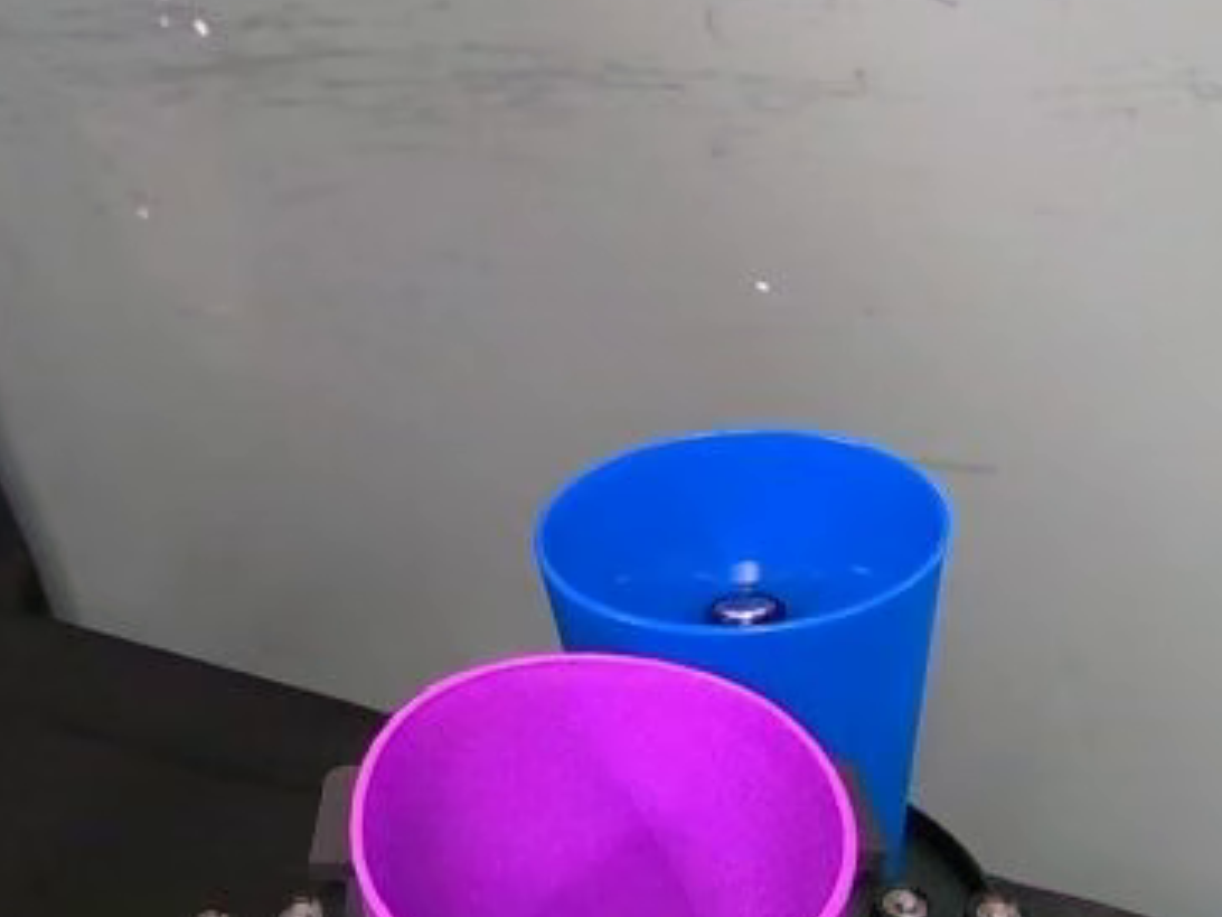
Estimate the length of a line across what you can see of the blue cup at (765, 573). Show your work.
Physical span ≈ 6.3 cm
Opposite edges: (599, 464), (925, 678)
Span in the image = sqrt((925 - 599)^2 + (678 - 464)^2) = 390 px
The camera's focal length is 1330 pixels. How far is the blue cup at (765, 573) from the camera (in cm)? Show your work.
Depth = focal length * physical span / span in the image = 1330 * 6.3 / 390 = 21.5 cm
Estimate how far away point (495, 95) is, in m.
0.678
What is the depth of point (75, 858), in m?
0.417
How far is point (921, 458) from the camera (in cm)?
65.1
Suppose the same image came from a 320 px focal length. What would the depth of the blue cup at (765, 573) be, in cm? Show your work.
Depth = focal length * physical span / span in the image = 320 * 6.3 / 390 = 5.2 cm
